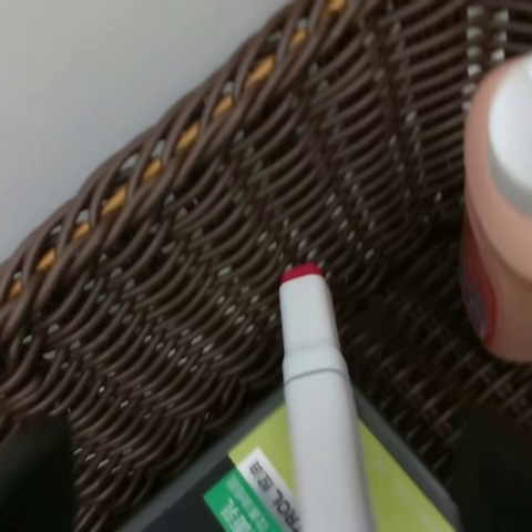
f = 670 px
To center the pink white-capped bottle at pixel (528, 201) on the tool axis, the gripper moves 4.4 cm right and 4.2 cm up.
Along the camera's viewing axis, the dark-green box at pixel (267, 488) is 17.7 cm out.
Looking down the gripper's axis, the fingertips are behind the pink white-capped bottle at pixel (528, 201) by 0.6 cm.
